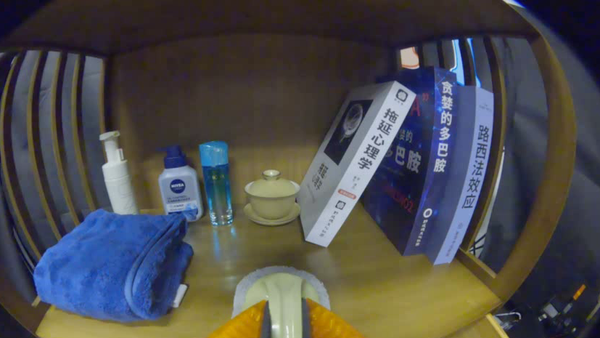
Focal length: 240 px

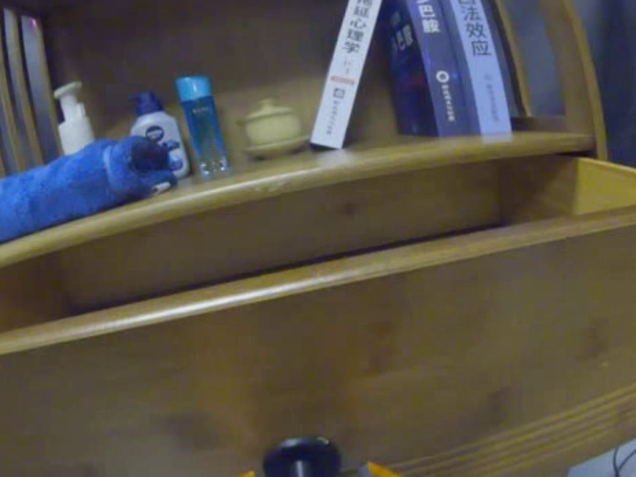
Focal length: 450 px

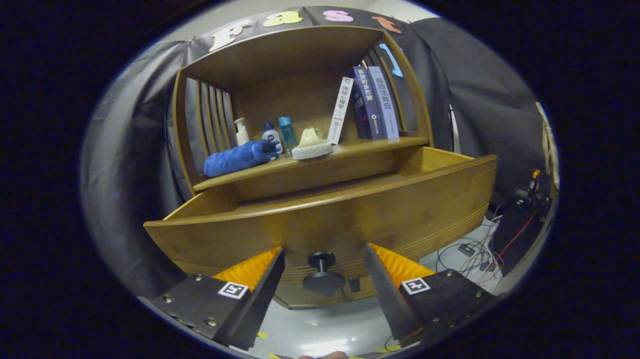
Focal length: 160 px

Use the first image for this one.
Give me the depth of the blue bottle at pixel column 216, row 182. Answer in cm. Roughly 31.7 centimetres.
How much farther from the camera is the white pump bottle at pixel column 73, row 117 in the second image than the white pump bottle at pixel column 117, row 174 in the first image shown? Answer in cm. 21.5 centimetres.
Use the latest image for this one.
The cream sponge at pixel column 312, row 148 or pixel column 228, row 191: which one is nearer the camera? The cream sponge at pixel column 312, row 148.
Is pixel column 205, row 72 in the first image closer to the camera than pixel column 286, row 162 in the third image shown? No.
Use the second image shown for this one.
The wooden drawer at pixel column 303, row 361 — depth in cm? Roughly 13.0 centimetres.
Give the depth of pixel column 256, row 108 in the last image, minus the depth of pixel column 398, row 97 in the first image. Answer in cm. 29.3 centimetres.
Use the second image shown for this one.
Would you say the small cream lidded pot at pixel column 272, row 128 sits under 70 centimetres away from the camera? Yes.
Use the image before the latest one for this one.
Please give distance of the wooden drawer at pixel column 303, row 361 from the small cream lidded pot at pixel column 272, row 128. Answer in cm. Roughly 42.7 centimetres.
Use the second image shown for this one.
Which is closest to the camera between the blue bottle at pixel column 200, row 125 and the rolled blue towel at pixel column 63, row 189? The rolled blue towel.
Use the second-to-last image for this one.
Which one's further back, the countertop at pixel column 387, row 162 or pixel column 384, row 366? The countertop at pixel column 387, row 162.
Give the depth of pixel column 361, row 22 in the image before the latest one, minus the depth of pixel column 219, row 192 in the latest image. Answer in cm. 6.8 centimetres.
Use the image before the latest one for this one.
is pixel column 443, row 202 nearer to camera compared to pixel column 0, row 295 No.
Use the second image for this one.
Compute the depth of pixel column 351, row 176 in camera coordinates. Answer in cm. Roughly 28.7 centimetres.
